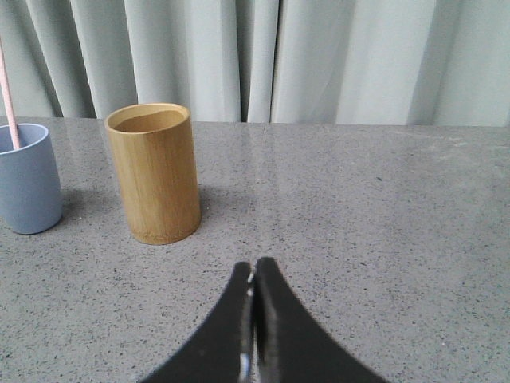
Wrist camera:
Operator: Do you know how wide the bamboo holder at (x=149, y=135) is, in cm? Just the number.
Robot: 7.5
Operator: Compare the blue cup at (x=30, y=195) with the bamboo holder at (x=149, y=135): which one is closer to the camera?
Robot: bamboo holder
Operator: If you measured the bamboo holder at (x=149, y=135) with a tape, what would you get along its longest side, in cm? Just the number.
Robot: 14.7
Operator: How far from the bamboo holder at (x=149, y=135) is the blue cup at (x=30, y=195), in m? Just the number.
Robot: 0.156
